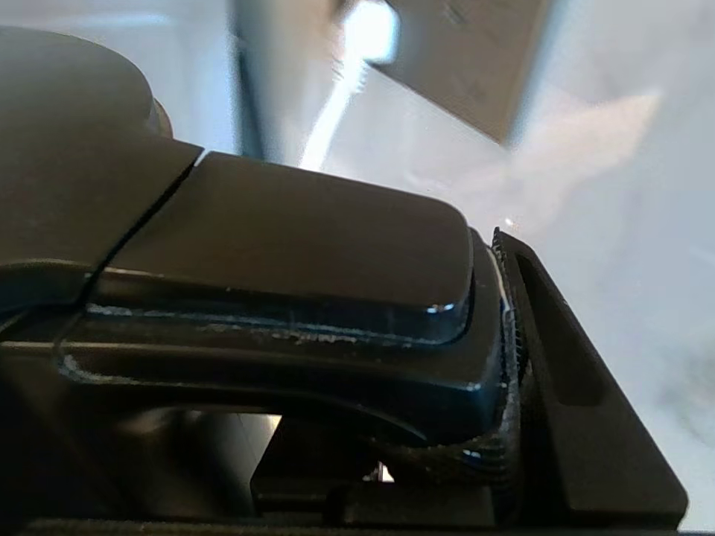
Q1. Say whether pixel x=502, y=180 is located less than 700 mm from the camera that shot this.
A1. yes

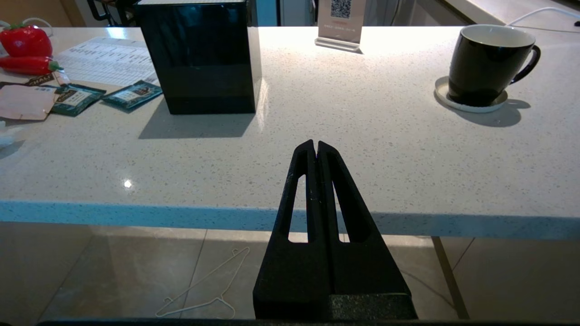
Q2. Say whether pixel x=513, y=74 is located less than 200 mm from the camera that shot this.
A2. no

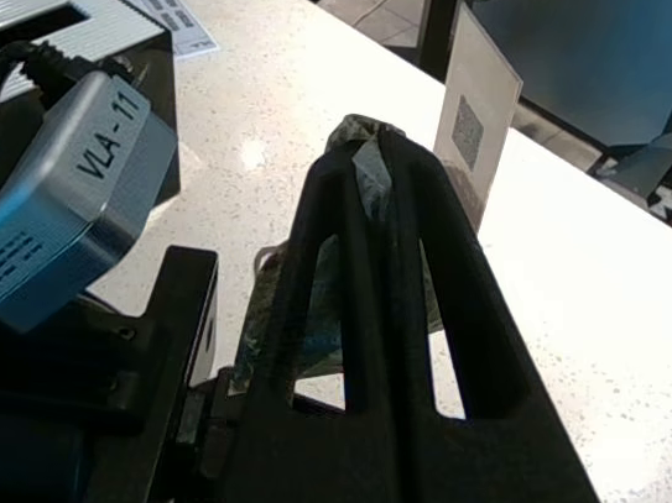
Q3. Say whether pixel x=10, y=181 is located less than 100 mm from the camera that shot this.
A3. no

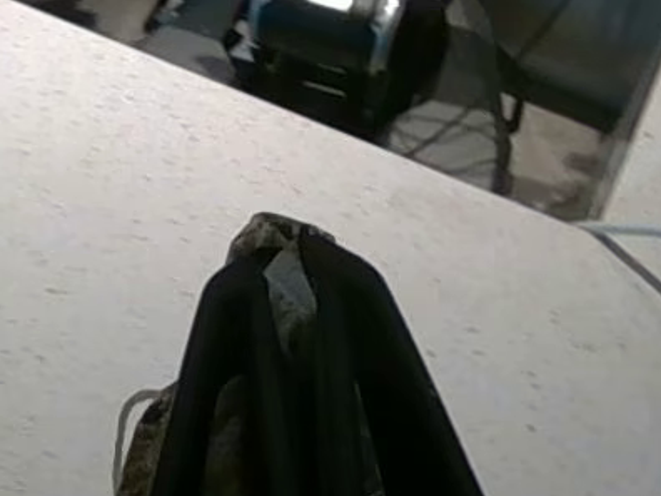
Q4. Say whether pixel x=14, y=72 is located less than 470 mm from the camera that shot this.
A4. no

